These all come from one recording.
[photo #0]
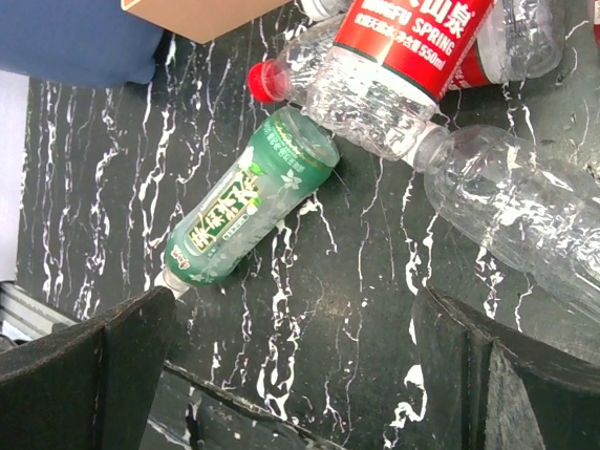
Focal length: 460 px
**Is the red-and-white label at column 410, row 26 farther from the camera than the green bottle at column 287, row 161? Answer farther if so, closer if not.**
closer

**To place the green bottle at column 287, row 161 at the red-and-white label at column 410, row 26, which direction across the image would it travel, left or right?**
right

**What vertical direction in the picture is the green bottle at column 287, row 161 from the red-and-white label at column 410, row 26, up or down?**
down

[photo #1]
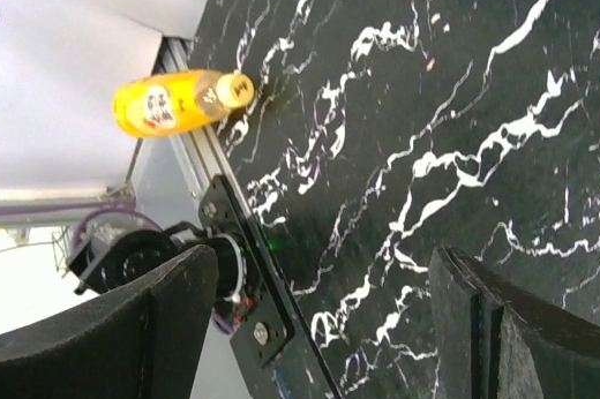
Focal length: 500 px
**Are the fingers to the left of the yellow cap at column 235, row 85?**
No.

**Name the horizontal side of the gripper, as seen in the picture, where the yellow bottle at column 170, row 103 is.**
left

